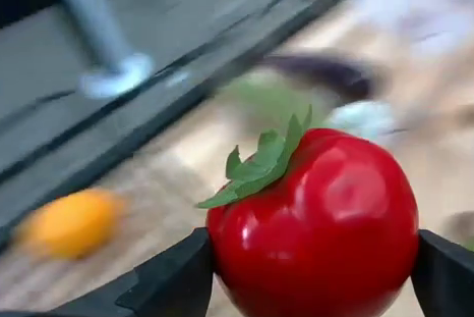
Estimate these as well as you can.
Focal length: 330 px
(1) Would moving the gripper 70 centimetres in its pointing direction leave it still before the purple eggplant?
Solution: no
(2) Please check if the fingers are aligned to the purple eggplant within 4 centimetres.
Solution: no
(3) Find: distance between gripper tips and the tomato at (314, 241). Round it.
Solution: 3 centimetres
